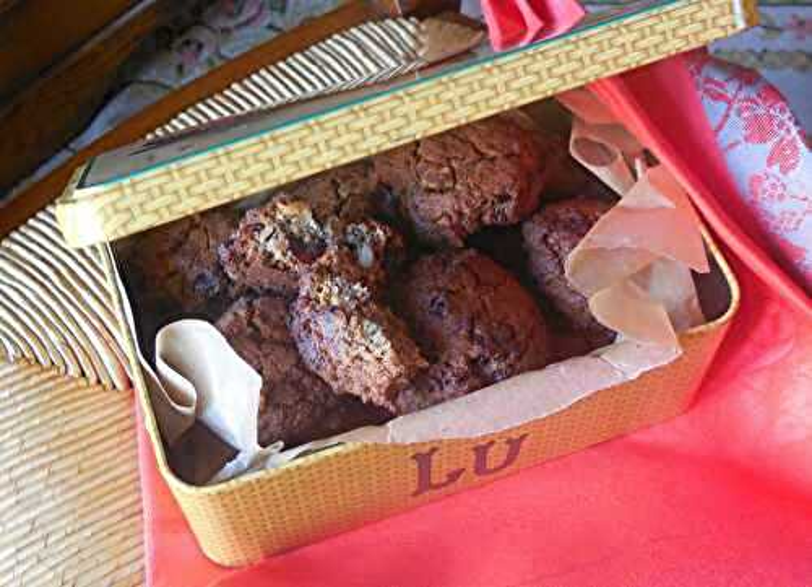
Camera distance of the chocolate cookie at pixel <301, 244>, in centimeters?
roughly 50.6 cm
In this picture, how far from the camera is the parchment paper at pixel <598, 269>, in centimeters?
roughly 50.5 cm
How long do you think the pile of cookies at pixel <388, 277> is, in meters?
roughly 0.168 m
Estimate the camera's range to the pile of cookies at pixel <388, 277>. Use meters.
roughly 0.516 m
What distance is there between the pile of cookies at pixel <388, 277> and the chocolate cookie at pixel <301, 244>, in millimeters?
roughly 35 mm
